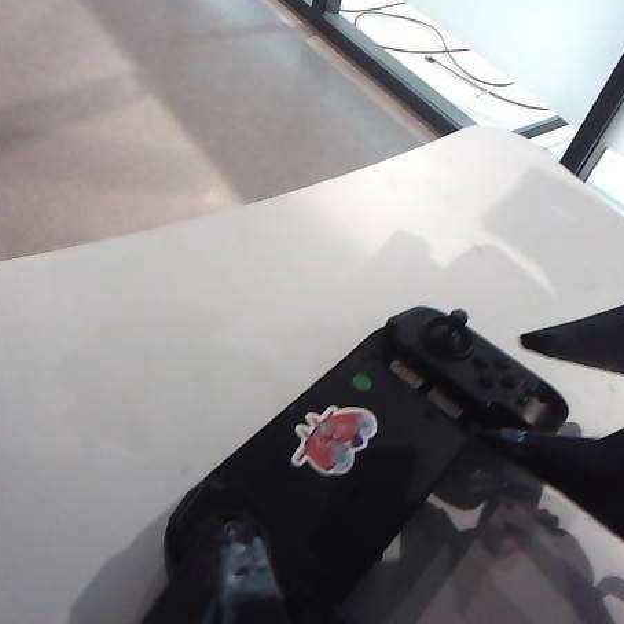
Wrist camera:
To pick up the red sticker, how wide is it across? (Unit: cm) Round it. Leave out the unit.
3

